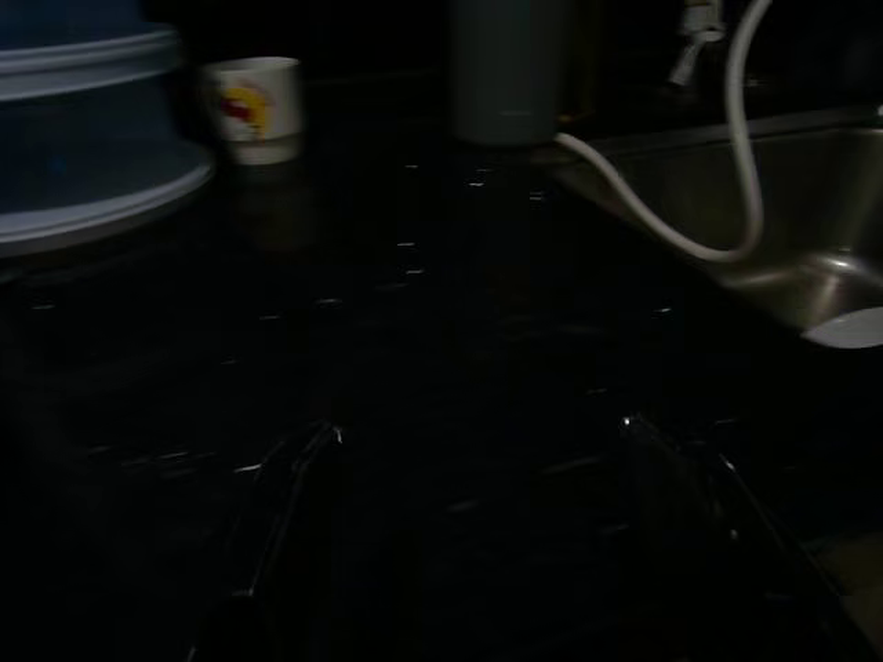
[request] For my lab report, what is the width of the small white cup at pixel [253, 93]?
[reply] Approximately 8.0 cm.
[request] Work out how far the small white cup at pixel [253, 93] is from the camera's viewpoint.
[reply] Approximately 47.6 cm.
